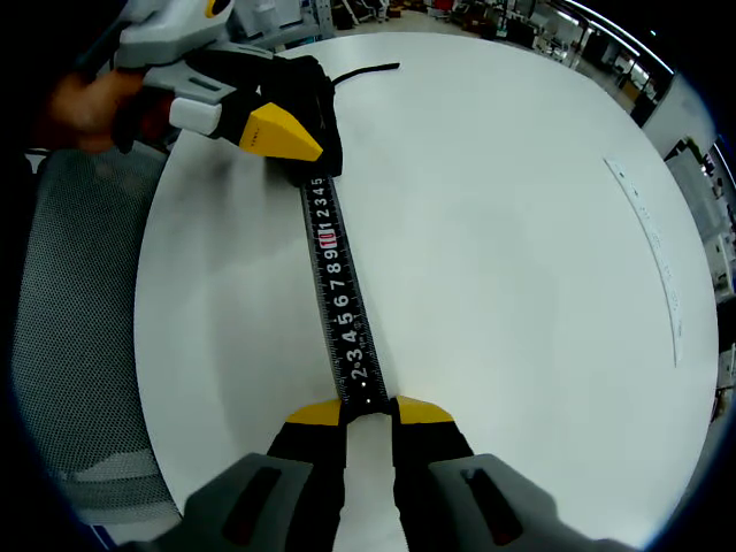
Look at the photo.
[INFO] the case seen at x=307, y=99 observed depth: 109 mm
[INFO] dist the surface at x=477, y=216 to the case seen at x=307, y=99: 135 mm
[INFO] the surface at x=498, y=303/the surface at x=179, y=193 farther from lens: The surface at x=179, y=193
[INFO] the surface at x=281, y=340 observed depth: 136 mm
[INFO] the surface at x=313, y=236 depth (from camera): 137 mm
